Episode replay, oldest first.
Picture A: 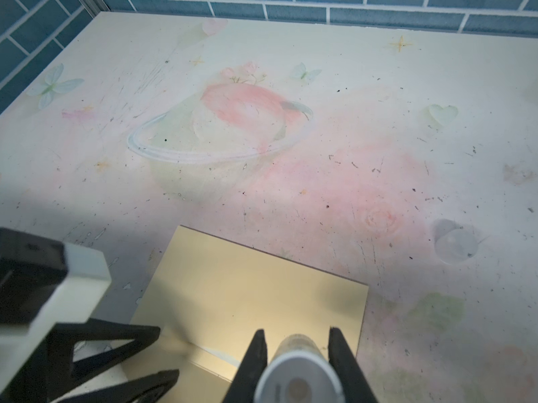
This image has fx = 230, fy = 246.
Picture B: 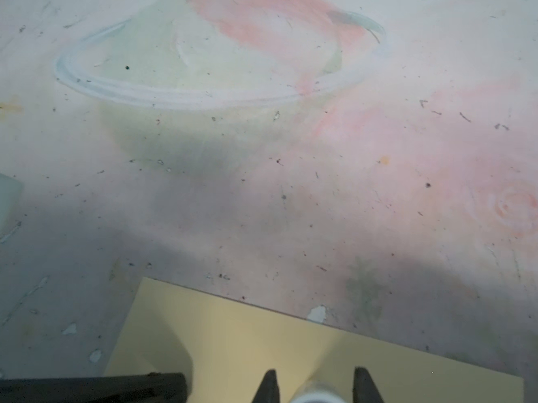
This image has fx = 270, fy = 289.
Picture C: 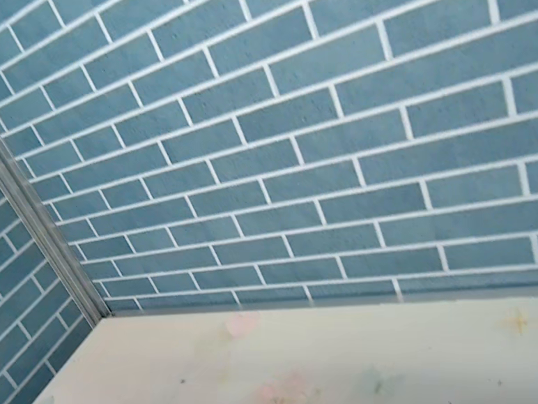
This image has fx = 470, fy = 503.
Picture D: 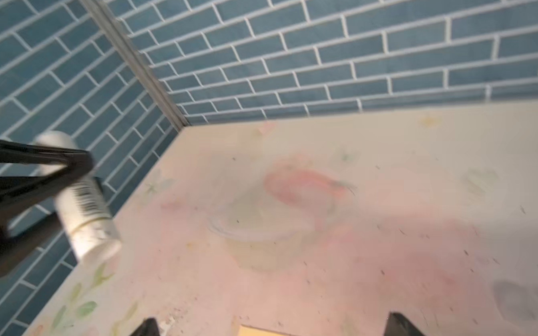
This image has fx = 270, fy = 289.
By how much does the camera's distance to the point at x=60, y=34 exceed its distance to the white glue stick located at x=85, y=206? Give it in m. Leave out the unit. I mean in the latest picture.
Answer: 0.452
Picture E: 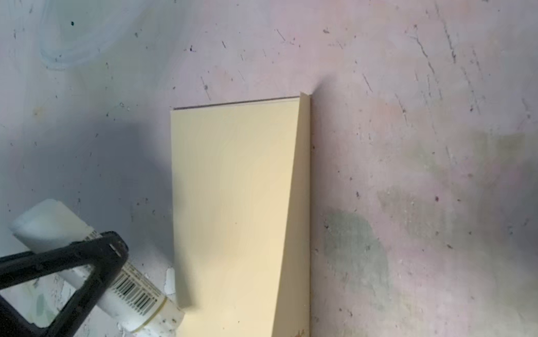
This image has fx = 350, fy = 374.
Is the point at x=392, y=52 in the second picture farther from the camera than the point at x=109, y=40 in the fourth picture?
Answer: No.
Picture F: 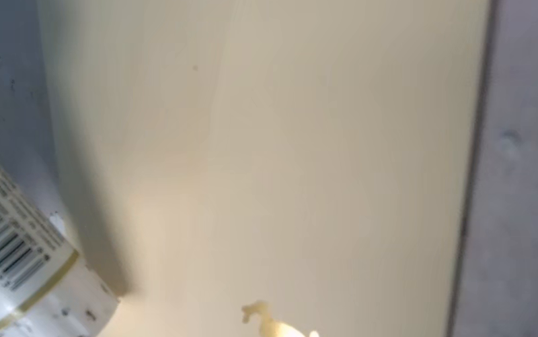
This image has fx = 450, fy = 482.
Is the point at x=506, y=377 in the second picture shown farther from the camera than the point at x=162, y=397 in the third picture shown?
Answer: No.
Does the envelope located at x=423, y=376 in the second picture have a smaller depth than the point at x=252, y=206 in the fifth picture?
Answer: Yes.
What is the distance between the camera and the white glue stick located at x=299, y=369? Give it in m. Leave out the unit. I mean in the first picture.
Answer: 0.069
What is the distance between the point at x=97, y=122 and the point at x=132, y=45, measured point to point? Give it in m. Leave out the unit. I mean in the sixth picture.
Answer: 0.022
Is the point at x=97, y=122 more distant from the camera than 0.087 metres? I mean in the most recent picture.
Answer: Yes.
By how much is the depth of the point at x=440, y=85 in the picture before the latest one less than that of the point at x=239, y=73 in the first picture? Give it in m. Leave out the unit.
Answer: 0.253
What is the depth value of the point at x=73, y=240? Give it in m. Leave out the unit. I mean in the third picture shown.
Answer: 0.816
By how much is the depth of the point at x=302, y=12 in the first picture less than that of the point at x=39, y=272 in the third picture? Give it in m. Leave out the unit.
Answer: 0.361
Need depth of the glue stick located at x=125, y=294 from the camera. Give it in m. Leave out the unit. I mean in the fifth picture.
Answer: 0.210
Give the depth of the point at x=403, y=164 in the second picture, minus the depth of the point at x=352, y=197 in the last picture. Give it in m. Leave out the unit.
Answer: 0.107
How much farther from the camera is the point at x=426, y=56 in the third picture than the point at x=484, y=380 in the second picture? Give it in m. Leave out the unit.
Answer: 0.343
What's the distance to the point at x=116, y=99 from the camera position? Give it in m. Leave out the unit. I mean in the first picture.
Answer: 0.426
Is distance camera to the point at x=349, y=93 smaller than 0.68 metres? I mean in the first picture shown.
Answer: Yes.
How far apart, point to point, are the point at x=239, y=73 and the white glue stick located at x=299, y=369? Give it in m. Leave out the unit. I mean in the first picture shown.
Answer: 0.403
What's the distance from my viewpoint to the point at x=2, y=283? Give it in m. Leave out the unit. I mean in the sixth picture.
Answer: 0.090
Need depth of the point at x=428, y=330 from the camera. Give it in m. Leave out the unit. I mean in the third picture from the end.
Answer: 0.280
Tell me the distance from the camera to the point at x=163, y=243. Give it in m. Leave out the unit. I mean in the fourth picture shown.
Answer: 0.529
